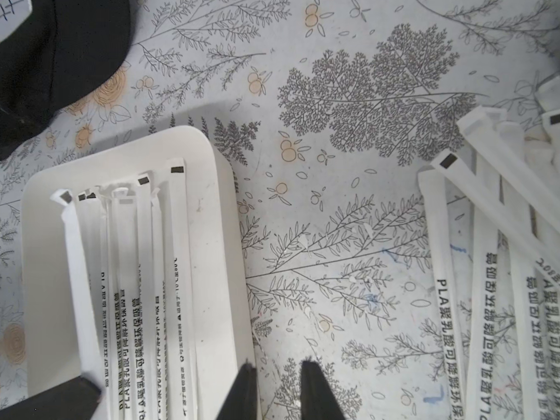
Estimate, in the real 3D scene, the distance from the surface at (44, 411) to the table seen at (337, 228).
18.3 cm
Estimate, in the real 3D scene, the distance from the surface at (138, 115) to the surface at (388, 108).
21.3 cm
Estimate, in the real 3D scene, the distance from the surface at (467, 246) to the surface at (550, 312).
5.1 cm
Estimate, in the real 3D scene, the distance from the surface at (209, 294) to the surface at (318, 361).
9.3 cm
